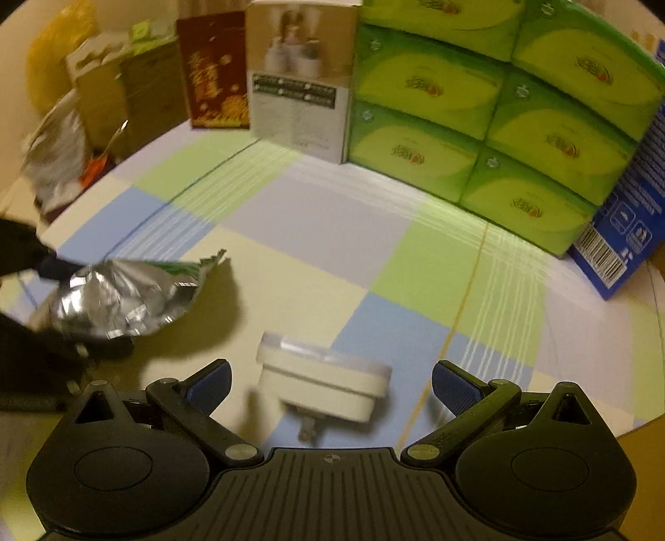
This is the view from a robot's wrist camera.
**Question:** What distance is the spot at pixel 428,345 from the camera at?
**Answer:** Approximately 20.3 cm.

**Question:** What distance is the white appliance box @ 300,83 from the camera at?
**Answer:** Approximately 26.6 cm.

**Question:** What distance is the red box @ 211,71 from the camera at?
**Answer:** Approximately 28.7 cm.

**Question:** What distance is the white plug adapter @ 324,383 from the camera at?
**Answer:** Approximately 12.7 cm.

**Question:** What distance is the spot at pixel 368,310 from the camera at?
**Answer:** Approximately 21.6 cm.

